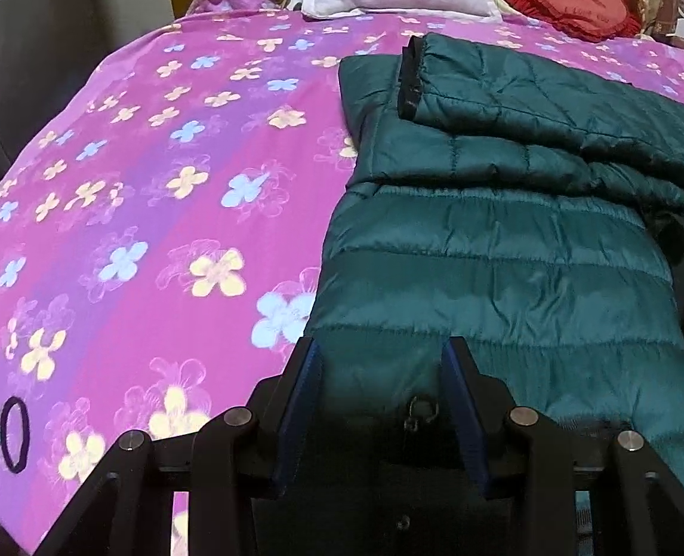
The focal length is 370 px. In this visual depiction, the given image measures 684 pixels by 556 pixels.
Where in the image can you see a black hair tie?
(14,432)

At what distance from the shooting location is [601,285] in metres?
0.158

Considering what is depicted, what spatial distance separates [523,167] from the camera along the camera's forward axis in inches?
7.60

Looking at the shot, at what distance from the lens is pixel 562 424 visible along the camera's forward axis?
0.124 meters

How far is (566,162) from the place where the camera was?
0.188m

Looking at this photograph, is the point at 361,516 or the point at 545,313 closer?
the point at 361,516

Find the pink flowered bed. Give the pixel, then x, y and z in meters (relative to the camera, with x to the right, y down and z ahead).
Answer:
[156, 185], at (-0.164, -0.077, 0.284)

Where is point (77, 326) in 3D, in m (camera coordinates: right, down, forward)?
(-0.184, 0.036, 0.204)

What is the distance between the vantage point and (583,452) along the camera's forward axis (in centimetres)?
6.3

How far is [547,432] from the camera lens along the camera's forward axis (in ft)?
0.218

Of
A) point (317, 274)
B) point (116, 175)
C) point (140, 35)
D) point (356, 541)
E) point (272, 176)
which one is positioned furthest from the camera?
point (140, 35)

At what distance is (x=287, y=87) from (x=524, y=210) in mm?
304

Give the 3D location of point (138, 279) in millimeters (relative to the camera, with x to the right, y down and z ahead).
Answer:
(-140, 3, 223)

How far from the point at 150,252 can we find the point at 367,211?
0.158 metres

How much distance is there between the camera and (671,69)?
18.87 inches

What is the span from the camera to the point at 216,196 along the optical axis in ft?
0.872

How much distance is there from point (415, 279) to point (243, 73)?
39.5 cm

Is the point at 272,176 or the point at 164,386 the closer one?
the point at 164,386
